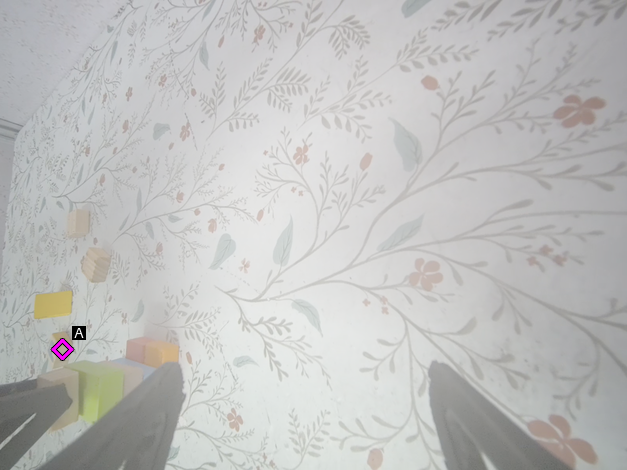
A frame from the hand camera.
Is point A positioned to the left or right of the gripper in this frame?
Left
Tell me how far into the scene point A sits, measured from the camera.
0.33 meters
